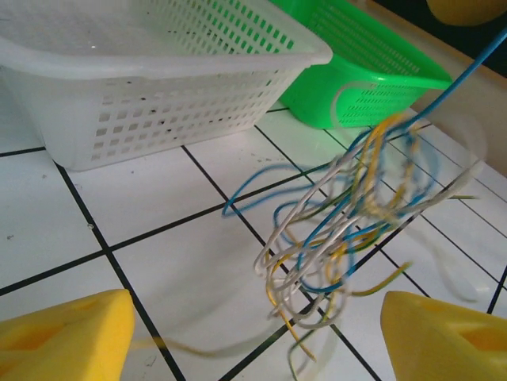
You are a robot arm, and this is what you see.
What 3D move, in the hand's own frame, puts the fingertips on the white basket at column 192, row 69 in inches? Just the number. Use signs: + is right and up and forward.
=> [-1.3, 2.2, 4.4]
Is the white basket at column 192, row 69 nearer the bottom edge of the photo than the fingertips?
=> no
